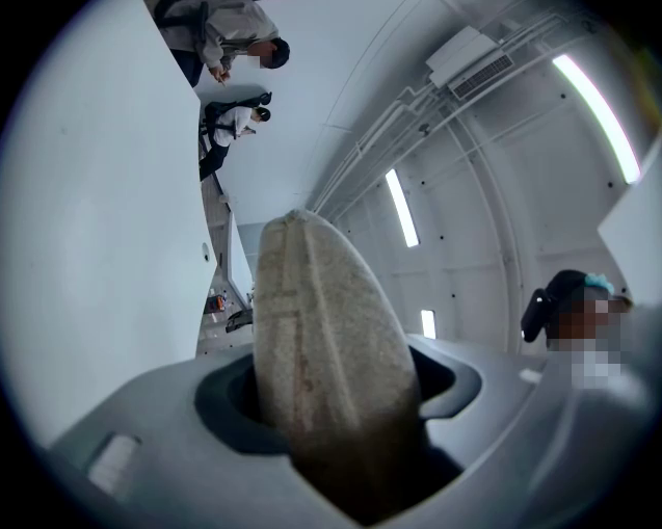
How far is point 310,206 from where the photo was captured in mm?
4849

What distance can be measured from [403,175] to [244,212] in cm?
410.9

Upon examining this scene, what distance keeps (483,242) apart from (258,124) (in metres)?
3.610

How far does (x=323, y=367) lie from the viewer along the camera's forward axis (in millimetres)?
73

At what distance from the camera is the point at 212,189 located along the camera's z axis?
2417 mm

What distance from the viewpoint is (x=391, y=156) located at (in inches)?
96.29

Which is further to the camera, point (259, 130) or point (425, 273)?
point (425, 273)

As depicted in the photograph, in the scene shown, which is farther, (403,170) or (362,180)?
(362,180)

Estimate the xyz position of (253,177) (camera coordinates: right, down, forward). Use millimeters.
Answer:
(-1650, -1820, 2851)

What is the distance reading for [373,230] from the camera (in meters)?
3.657

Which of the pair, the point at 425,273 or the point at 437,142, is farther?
the point at 425,273

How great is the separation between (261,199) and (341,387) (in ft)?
14.506

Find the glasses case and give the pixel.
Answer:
[320,373]

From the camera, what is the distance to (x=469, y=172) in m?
1.492

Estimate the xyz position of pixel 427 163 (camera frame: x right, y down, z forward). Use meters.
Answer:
(1.578, -1.661, 2.038)

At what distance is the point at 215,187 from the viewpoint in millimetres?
2620

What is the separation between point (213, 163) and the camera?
5.071 ft

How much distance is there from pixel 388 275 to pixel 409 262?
30.56 inches
